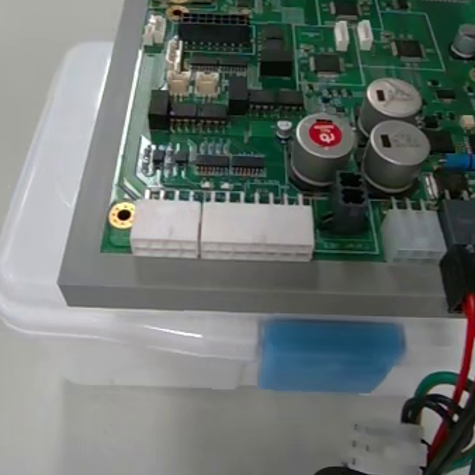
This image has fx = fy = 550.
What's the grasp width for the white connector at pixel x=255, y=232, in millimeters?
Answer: 16 millimeters
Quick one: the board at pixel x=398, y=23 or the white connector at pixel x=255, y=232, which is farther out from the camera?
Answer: the board
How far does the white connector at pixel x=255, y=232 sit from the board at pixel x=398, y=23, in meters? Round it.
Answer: 0.13 meters
